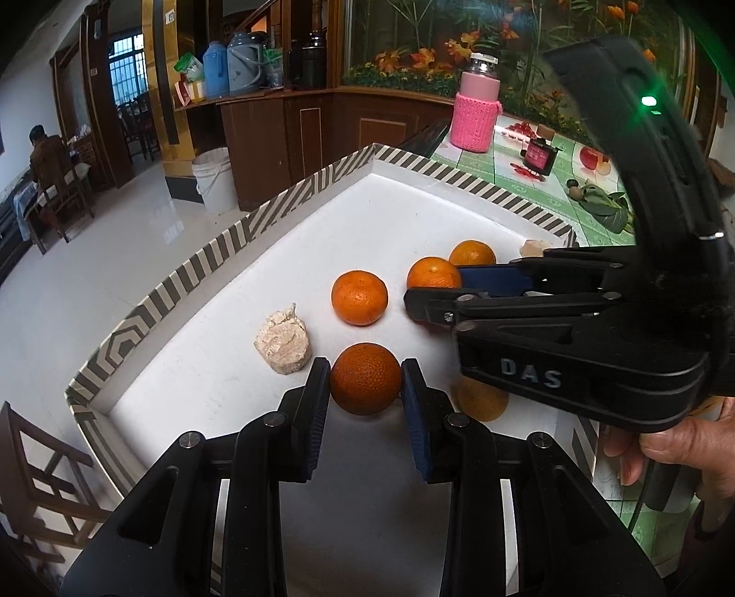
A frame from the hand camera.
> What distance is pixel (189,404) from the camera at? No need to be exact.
12 centimeters
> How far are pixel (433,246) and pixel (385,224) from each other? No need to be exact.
4 centimeters
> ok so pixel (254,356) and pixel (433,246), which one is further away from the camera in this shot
Pixel (433,246)
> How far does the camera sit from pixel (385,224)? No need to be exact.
23 centimeters
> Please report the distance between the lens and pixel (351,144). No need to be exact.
129 centimeters
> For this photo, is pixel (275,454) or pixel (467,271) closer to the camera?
Pixel (275,454)
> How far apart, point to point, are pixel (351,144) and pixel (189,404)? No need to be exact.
145 centimeters
